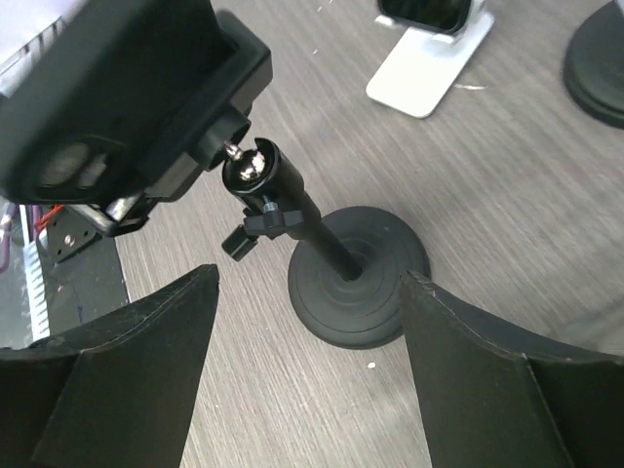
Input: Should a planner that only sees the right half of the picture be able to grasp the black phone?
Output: Yes
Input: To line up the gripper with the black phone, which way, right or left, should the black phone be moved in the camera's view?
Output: Left
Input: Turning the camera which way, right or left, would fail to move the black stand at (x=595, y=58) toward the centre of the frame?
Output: Left
